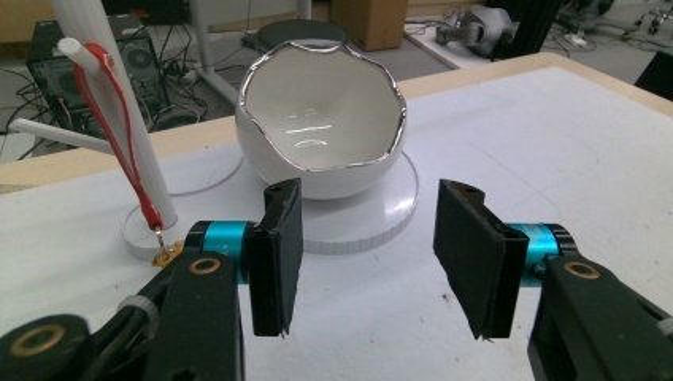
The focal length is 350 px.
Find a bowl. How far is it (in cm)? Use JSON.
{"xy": [323, 119], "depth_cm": 32.2}
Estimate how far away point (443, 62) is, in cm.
223.2
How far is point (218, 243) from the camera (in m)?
0.077
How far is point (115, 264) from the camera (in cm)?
24.7
